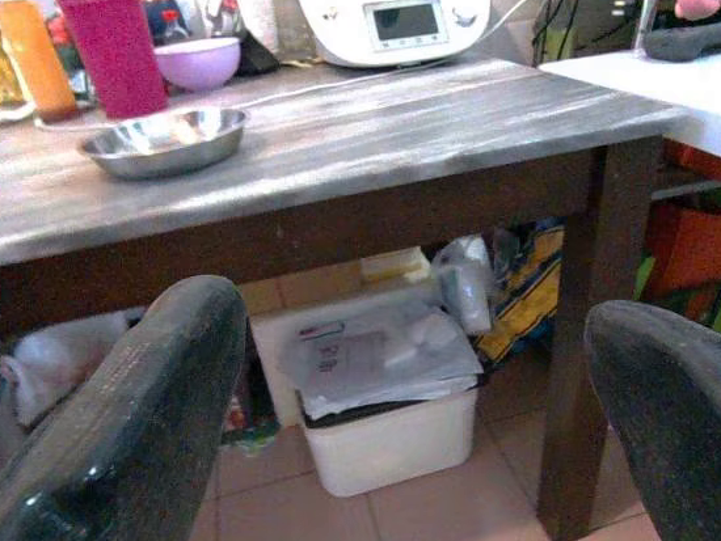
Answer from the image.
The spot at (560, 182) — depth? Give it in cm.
about 50.3cm

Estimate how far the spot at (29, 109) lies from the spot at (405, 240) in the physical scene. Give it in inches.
about 26.2in

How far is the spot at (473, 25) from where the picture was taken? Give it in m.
about 0.778m

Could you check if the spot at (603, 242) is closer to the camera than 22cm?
no

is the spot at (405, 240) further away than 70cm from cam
no

